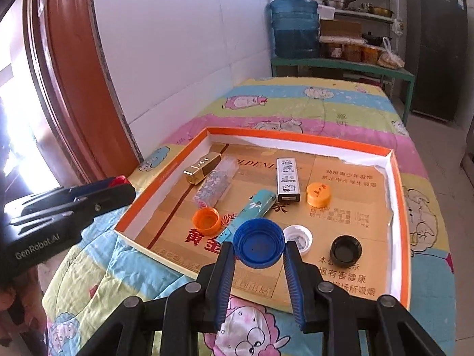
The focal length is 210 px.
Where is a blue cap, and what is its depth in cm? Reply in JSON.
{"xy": [259, 240], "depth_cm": 12.7}
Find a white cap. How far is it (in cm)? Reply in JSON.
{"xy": [299, 234], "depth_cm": 19.7}
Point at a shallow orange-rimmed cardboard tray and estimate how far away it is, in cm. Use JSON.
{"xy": [367, 208], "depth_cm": 21.7}
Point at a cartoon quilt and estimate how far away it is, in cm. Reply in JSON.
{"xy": [259, 354], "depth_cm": 13.0}
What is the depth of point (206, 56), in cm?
47.9
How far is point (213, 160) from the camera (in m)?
0.287
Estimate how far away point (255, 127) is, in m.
0.378
